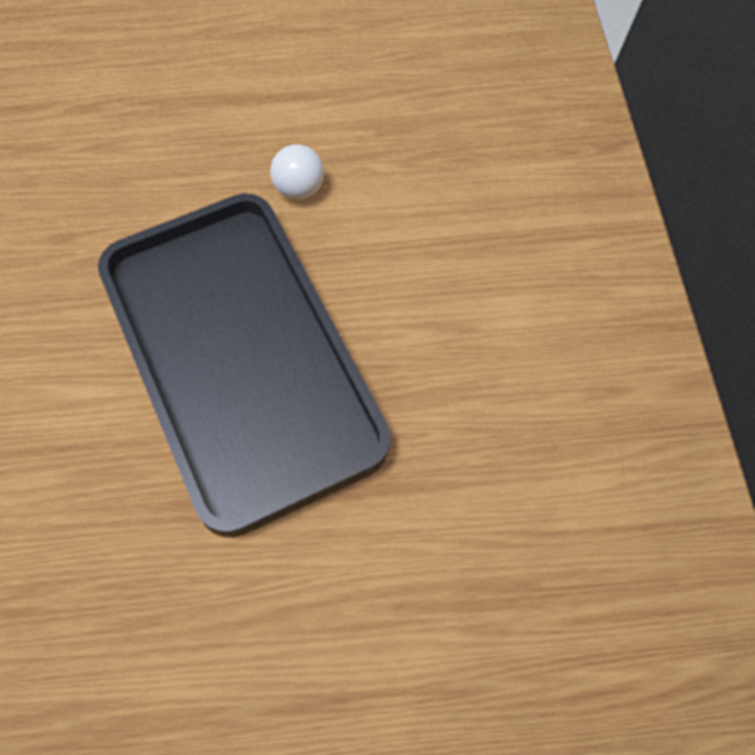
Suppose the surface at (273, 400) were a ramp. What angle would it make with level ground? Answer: 0°
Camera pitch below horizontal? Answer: 68°
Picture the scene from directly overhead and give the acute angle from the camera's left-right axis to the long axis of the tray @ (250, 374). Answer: 63°
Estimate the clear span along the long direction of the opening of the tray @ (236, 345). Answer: 0.228 meters
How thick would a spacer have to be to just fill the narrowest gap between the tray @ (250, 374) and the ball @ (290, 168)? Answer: 0.016 meters
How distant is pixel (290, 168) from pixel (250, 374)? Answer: 0.165 meters
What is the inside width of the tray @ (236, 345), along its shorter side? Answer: 0.127 meters
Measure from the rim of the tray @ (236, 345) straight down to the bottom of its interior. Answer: 0.017 meters
